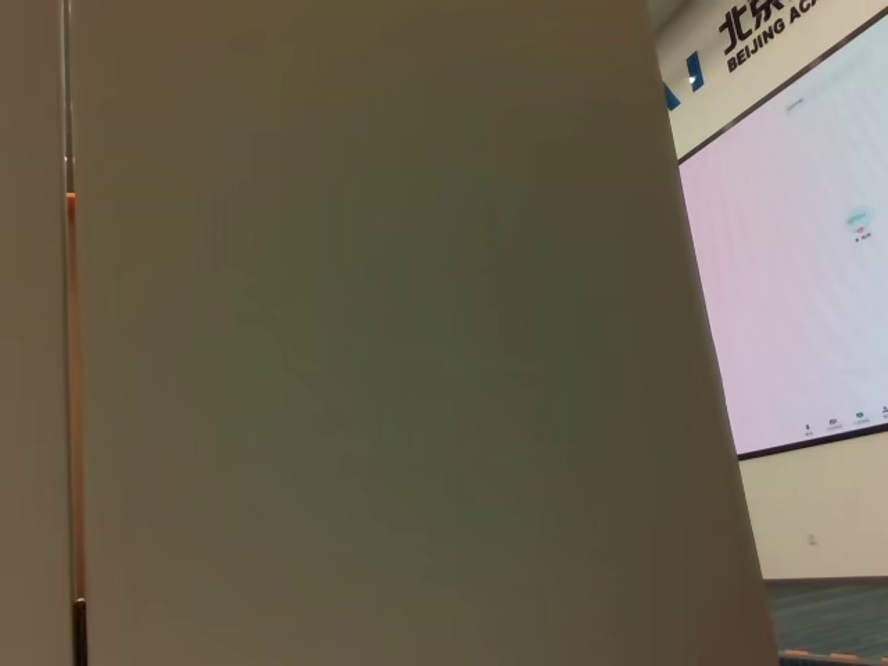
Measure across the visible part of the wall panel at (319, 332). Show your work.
Real size ≈ 36.0 cm
Edge pixels: (82, 332), (708, 332)
Size in pixels = 708 - 82 = 626 px
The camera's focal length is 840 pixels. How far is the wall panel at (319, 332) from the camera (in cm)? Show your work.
Distance = focal length * real size / size in pixels = 840 * 36.0 / 626 = 48.3 cm
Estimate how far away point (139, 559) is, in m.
0.406
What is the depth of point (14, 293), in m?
0.400
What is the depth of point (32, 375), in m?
0.399
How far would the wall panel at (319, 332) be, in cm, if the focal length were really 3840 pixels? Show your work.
Distance = focal length * real size / size in pixels = 3840 * 36.0 / 626 = 220.8 cm
